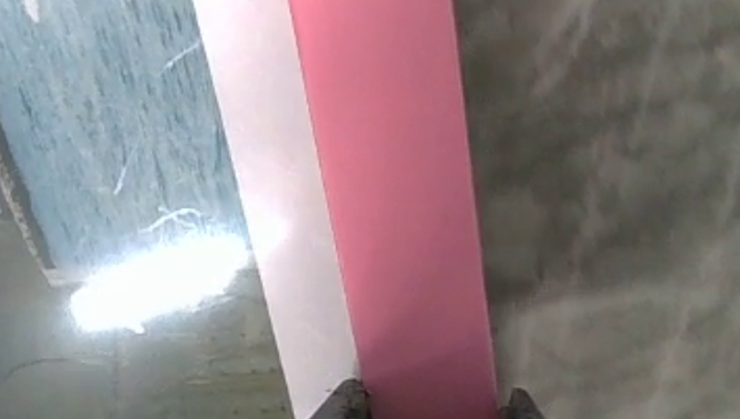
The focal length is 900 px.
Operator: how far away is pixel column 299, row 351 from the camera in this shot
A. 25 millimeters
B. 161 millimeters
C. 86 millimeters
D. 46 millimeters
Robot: B
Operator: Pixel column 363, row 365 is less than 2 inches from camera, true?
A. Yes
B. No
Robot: B
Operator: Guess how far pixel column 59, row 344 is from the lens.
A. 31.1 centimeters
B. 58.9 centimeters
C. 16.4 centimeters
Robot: C
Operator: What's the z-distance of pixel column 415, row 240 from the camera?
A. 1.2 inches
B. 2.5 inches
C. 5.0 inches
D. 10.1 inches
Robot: C
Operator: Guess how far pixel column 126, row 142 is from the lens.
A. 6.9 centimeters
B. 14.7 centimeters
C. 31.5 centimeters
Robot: B
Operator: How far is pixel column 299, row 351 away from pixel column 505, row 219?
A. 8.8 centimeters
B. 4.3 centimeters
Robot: B
